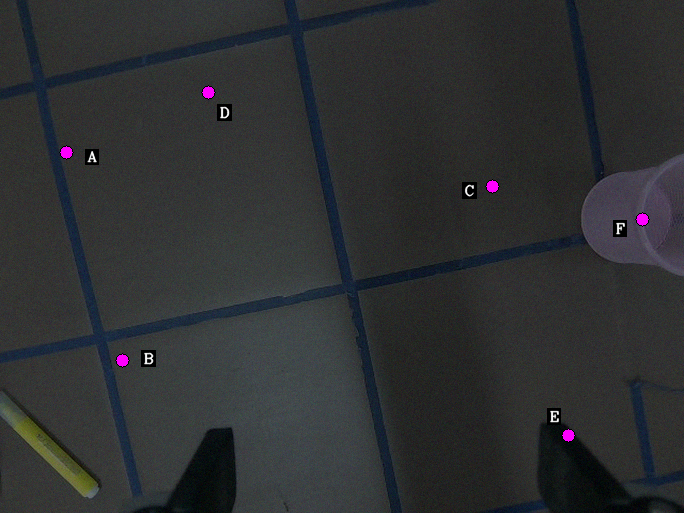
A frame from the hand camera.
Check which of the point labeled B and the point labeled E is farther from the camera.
The point labeled B
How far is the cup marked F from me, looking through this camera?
0.353 m
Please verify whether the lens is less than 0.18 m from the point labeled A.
No
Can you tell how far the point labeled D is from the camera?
0.452 m
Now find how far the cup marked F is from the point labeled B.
0.457 m
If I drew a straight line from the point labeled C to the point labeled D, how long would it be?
0.272 m
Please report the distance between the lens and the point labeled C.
0.453 m
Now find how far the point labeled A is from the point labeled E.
0.477 m
